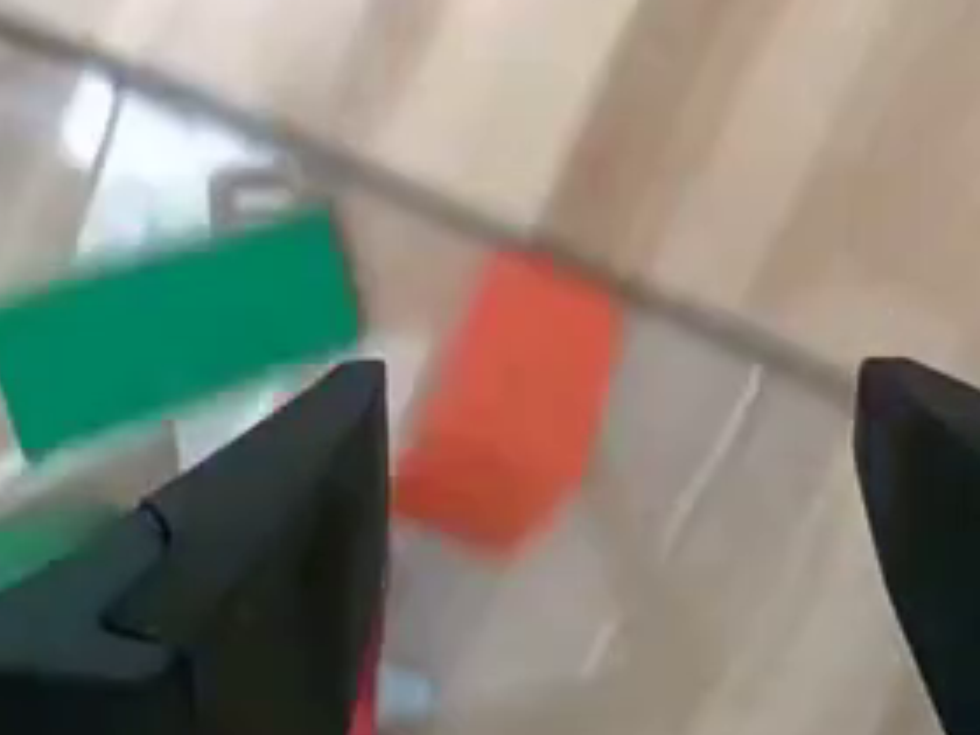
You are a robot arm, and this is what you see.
If the camera had to face the green block at <173, 323> squarely, which way would it rotate, left or right?
A. right B. left
=> B
If I tell someone standing where the camera is to look left of the green block at <173, 323> to find the red-orange block at <516, 393>, is that correct advice?
A. no B. yes
=> A
